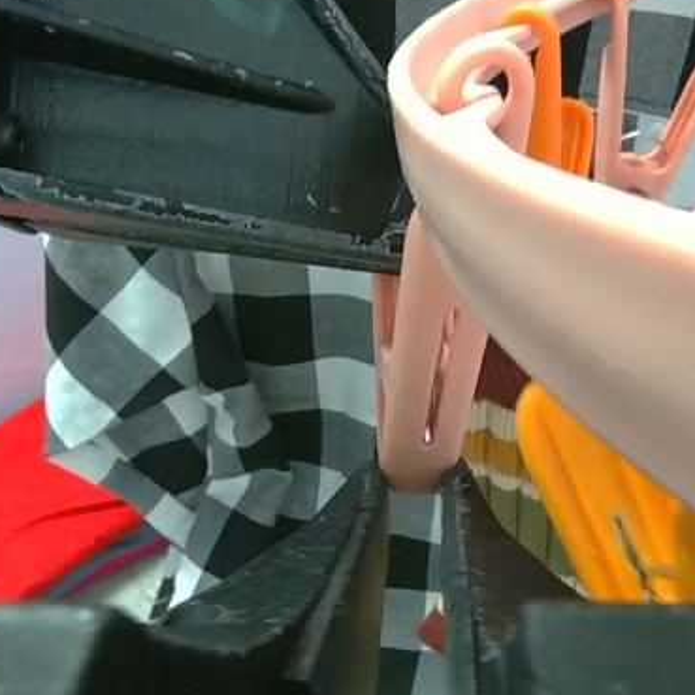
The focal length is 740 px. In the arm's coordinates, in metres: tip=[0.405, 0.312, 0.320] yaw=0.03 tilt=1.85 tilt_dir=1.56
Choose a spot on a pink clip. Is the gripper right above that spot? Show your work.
Pink clip: at (645, 176)
Going straight down, the gripper lands at: (412, 481)
Error right in the image ≈ 0.057 m
Error up in the image ≈ 0.054 m
Image right, in the arm's axes = (cos(yaw), sin(yaw)) = (cos(0.03), sin(0.03)) = (1.000, 0.030)
Image up, in the arm's axes = (-sin(yaw), cos(yaw)) = (-0.030, 1.000)
Move = error right × image right + error up × image up = 0.057 × (1.000, 0.030) + 0.054 × (-0.030, 1.000) = (0.055, 0.056) m
New position = tip + move = (0.405, 0.312) + (0.055, 0.056) = (0.460, 0.368) m
Distance to move = √(0.055² + 0.056²) = 0.078 m
Lined up (within 0.02 m)? 0.078 ≥ 0.02, so no
